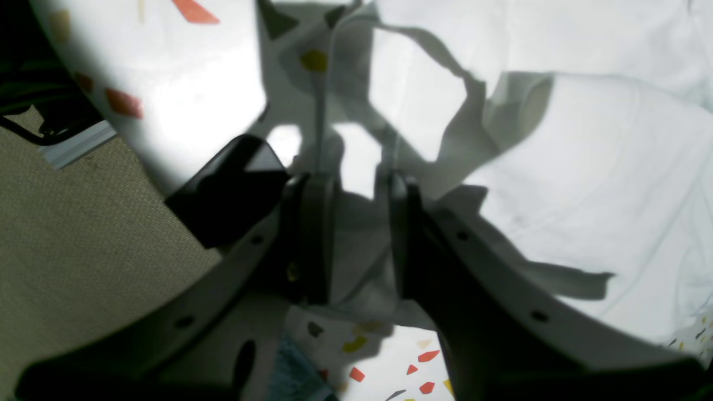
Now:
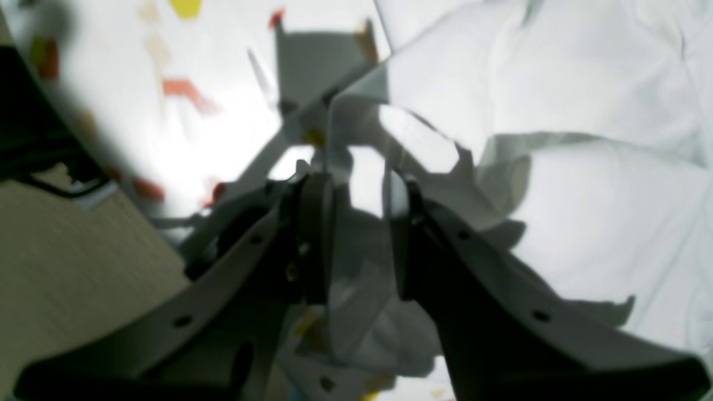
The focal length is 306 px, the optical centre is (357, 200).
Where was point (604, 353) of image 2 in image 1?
on the gripper
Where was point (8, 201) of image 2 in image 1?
out of view
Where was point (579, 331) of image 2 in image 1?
on the gripper
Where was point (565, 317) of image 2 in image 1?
on the gripper
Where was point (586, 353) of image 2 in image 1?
on the gripper
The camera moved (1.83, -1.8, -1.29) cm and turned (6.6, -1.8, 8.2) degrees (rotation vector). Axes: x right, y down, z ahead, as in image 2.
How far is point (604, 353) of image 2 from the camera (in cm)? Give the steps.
Match in image 1: it moves with the camera, so can't triangulate
Depth ≈ 4.6 cm
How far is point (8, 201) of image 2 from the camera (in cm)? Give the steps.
Match in image 1: out of view, so can't triangulate
Depth ≈ 63.9 cm
